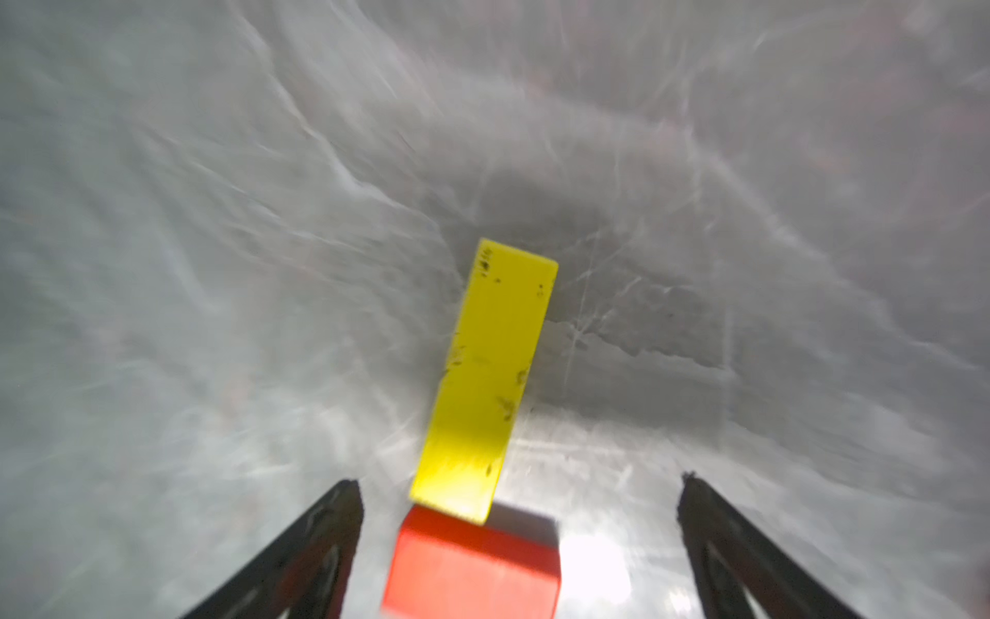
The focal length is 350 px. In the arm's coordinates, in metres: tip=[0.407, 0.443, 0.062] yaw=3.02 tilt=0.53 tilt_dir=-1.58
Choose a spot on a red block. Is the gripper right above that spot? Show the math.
Red block: at (471, 568)
Spot straight below the gripper: (513, 449)
Gap right in the picture ~ -0.014 m
Gap up in the picture ~ -0.034 m
Picture right, in the arm's axes = (cos(yaw), sin(yaw)) = (cos(3.02), sin(3.02)) = (-0.993, 0.121)
Picture up, in the arm's axes = (-sin(yaw), cos(yaw)) = (-0.121, -0.993)
Move = gap right * picture right + gap up * picture up = -0.014 * (-0.993, 0.121) + (-0.034) * (-0.121, -0.993) = (0.018, 0.032) m
Target = tip + move = (0.407, 0.443) + (0.018, 0.032) = (0.425, 0.475) m
Distance to move = sqrt(0.018**2 + 0.032**2) = 0.037 m
Lined up (within 0.02 m)? 0.037 >= 0.02, so no
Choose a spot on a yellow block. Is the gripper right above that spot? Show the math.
Yellow block: at (490, 375)
Spot straight below the gripper: (513, 449)
Gap right in the picture ~ -0.007 m
Gap up in the picture ~ 0.028 m
Picture right, in the arm's axes = (cos(yaw), sin(yaw)) = (cos(3.02), sin(3.02)) = (-0.993, 0.121)
Picture up, in the arm's axes = (-sin(yaw), cos(yaw)) = (-0.121, -0.993)
Move = gap right * picture right + gap up * picture up = -0.007 * (-0.993, 0.121) + 0.028 * (-0.121, -0.993) = (0.004, -0.029) m
Target = tip + move = (0.407, 0.443) + (0.004, -0.029) = (0.411, 0.414) m
Distance to move = sqrt(0.004**2 + (-0.029)**2) = 0.029 m
Lined up (within 0.02 m)? 0.029 >= 0.02, so no
